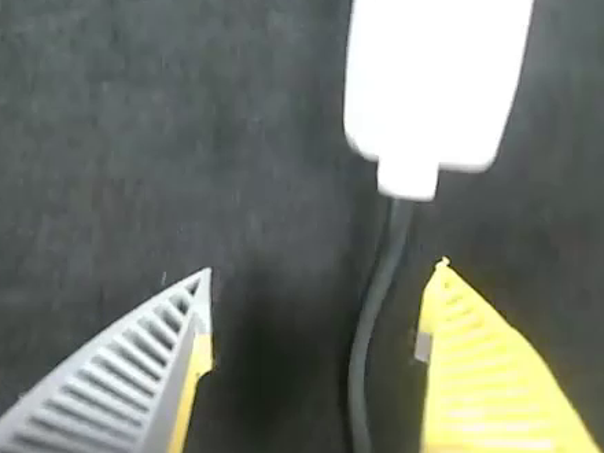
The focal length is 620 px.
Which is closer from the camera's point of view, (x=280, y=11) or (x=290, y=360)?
(x=280, y=11)

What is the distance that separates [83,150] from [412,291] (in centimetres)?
8.3

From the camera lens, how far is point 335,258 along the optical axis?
0.485 ft

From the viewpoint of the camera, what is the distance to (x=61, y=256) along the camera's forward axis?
14.3cm

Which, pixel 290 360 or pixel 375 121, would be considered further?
pixel 290 360

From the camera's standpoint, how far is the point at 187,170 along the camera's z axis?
5.49 inches

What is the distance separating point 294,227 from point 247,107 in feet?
0.097

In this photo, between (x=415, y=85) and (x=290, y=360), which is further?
(x=290, y=360)

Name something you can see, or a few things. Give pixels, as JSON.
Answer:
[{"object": "cord", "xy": [363, 341]}]

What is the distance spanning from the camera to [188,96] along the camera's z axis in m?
0.135

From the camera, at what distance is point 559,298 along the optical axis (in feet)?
0.507

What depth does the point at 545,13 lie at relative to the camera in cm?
13.5

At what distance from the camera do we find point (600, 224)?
5.90 inches

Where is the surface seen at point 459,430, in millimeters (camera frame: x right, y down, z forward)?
(21, 27, 88)

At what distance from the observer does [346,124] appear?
0.129m

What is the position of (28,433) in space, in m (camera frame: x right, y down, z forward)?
(-0.037, 0.028, 0.083)

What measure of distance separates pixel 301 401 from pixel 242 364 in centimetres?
1.8

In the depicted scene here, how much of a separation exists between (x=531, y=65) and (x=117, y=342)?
0.103m
